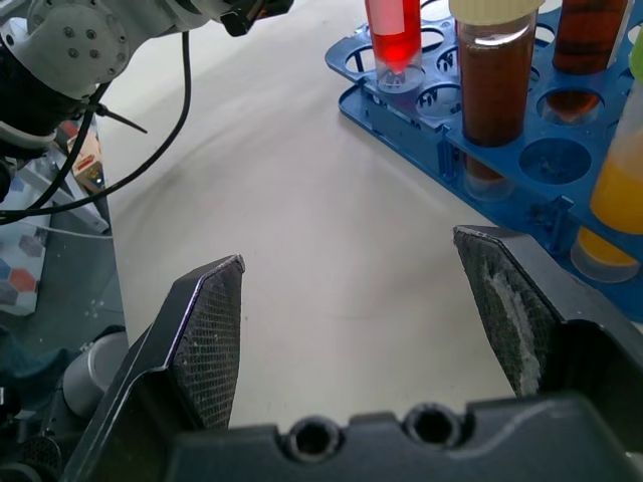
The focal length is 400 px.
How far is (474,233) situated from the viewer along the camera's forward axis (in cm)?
9.1

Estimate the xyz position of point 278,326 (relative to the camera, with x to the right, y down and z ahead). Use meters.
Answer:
(-0.021, 0.048, 0.220)

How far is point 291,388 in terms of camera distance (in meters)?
0.20

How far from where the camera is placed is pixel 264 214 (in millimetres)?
271

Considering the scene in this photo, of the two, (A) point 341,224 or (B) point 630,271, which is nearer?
(B) point 630,271

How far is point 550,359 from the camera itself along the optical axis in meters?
0.06

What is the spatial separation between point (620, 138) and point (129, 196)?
0.32m

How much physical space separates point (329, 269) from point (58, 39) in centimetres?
21.1

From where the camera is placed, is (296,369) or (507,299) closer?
(507,299)

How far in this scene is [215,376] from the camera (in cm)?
7.5

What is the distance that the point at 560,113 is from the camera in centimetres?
19.8

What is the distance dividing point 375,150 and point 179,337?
23.8cm

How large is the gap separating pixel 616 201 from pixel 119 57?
0.915ft

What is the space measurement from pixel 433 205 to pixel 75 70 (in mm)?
240

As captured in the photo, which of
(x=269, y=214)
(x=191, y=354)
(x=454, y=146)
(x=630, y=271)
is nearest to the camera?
(x=191, y=354)

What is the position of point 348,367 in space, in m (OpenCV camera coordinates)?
(0.016, 0.064, 0.198)

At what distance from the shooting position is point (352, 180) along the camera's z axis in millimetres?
269

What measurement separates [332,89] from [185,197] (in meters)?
0.15

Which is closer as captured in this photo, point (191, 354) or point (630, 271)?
point (191, 354)

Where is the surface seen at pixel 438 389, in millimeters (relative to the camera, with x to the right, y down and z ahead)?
(57, 69, 181)

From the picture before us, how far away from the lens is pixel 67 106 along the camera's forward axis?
265mm

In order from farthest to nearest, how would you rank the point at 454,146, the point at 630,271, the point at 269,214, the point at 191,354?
1. the point at 269,214
2. the point at 454,146
3. the point at 630,271
4. the point at 191,354

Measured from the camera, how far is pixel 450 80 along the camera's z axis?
0.22m
